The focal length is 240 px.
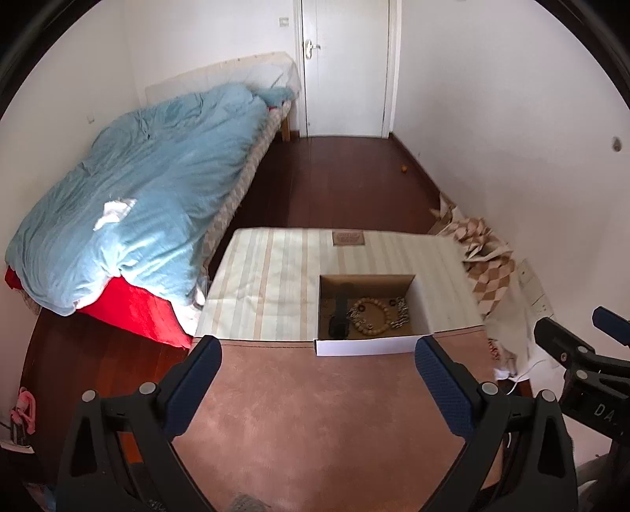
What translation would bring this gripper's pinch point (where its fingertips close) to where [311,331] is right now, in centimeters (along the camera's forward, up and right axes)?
(28.6, -7.7, -0.9)

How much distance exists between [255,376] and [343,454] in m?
0.19

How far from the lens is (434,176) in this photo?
1.47 m

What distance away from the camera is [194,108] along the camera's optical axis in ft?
4.44

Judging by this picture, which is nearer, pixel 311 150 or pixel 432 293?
pixel 432 293

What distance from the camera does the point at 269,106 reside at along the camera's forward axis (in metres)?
1.47

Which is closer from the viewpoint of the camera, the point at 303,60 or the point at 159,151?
the point at 159,151

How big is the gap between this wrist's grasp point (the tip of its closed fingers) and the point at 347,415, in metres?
0.27

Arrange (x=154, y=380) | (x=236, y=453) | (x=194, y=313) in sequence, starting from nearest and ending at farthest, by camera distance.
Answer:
1. (x=236, y=453)
2. (x=194, y=313)
3. (x=154, y=380)

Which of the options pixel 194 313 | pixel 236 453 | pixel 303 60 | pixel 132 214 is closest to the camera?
pixel 236 453

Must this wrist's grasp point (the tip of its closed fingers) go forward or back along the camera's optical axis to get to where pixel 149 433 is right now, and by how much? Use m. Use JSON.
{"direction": "back", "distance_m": 0.087}

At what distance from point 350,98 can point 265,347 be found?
2.40 metres

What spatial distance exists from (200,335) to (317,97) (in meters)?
2.35

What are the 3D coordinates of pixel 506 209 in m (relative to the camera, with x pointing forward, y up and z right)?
(0.792, 0.253, 0.824)

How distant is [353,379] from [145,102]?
2977 millimetres

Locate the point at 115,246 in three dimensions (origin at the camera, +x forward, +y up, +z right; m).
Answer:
(0.375, 0.043, -0.424)

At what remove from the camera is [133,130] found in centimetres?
119.7

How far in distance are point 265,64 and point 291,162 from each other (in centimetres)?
101.2

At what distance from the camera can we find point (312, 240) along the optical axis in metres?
0.57

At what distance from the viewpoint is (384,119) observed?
6.885ft

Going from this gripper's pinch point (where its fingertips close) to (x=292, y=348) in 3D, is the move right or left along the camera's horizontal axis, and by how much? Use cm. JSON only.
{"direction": "left", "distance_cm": 4.1}

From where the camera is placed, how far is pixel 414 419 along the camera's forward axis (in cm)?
30.4

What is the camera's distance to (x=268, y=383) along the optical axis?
0.35m

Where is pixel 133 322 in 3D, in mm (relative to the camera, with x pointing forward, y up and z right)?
(588, -175, -578)

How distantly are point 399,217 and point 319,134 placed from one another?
1.49m

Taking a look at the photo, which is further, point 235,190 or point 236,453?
point 235,190

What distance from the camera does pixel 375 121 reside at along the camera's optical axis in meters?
2.13
